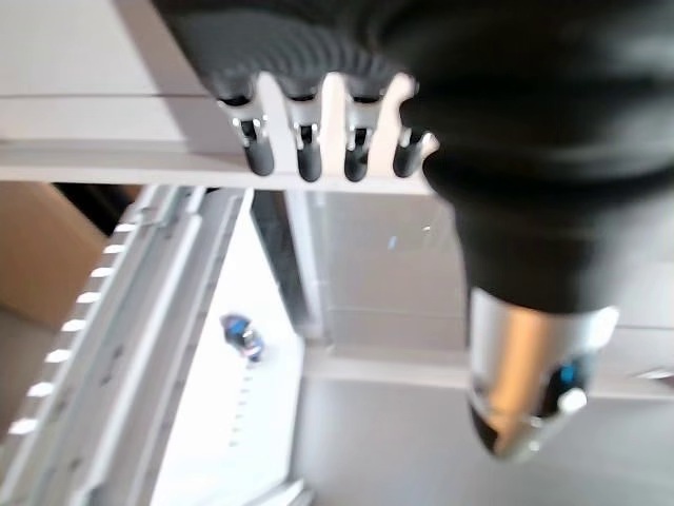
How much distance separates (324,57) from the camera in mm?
79

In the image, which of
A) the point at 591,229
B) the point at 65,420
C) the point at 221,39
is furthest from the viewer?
the point at 65,420

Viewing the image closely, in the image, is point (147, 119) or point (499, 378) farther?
point (147, 119)

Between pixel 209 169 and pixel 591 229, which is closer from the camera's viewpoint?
pixel 591 229

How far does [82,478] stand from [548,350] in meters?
0.296

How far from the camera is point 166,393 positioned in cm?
25.1

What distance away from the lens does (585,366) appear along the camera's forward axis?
73 mm

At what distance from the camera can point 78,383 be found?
0.880 feet

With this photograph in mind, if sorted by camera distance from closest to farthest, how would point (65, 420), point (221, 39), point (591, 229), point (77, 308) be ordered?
point (591, 229)
point (221, 39)
point (65, 420)
point (77, 308)

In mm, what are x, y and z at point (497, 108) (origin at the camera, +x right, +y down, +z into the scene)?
(24, -26, 52)

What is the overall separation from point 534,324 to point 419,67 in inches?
2.18

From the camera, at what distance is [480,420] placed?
0.324 feet

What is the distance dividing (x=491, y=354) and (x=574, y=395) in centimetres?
2.1

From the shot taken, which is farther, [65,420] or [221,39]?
[65,420]

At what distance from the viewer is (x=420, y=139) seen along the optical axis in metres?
0.148

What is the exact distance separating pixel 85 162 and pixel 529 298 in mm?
370

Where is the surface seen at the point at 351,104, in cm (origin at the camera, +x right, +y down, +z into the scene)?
(0.3, -7.4, 14.6)

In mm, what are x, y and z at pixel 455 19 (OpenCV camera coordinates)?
(17, -38, 50)

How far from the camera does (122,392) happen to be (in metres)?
0.254

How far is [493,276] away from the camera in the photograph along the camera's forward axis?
6.9 cm

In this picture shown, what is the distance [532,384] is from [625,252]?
37 mm

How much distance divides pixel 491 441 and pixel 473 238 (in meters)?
0.069

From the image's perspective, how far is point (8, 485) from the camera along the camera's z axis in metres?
0.223
